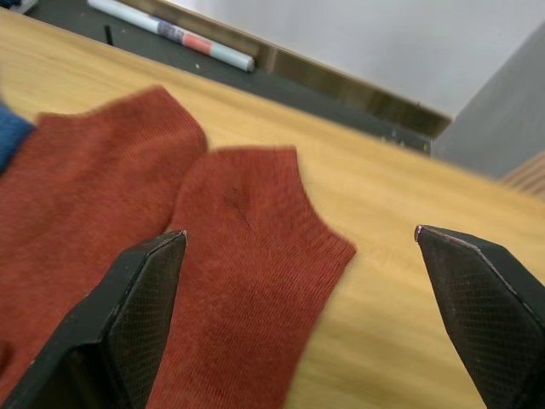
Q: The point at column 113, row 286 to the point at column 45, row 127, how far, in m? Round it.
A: About 0.17 meters
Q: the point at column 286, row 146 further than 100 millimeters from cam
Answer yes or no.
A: Yes
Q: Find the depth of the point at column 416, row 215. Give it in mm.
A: About 200 millimeters
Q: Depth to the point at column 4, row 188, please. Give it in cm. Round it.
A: About 17 centimeters
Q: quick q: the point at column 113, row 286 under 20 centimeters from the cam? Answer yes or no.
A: Yes
